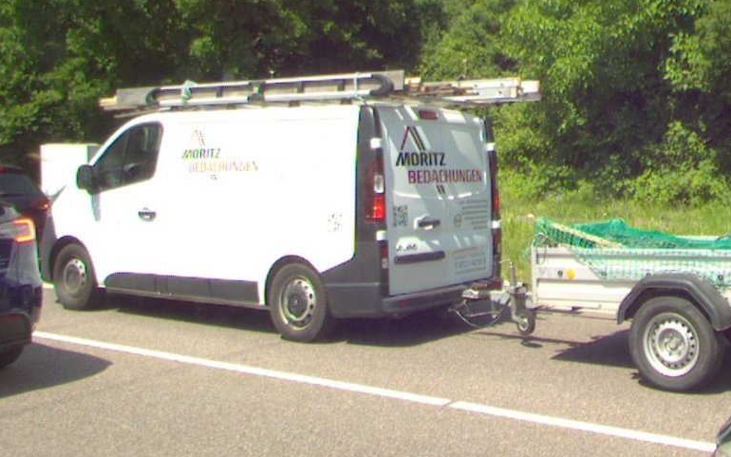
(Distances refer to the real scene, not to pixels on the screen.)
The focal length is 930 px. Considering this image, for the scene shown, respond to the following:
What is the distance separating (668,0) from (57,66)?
66.8 ft

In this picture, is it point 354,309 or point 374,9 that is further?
point 374,9

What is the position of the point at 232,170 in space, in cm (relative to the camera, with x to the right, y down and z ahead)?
(-112, -49, 844)

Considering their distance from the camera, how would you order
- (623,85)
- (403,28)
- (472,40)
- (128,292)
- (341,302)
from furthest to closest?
(403,28)
(472,40)
(623,85)
(128,292)
(341,302)

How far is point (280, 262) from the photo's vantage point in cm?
822

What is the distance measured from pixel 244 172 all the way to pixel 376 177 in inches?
57.0

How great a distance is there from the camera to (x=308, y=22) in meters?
23.9

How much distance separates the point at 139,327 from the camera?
890cm

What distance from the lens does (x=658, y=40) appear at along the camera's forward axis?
62.2 feet

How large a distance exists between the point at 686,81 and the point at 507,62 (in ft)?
29.5

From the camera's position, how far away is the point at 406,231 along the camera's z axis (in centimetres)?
765

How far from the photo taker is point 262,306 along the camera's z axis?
830 centimetres

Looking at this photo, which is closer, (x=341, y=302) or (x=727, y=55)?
(x=341, y=302)

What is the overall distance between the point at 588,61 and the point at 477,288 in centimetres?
1178

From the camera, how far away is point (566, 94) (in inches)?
778

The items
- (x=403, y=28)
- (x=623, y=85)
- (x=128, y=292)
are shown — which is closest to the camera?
(x=128, y=292)

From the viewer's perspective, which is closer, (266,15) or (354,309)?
(354,309)

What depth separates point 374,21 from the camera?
84.3ft

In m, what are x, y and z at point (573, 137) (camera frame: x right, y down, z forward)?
(4.94, -2.07, 21.64)

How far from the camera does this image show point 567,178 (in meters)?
21.1

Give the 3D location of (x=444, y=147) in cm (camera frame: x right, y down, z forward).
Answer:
(69, -67, 802)

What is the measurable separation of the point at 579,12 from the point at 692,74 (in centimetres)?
466

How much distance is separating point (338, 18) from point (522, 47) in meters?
6.58
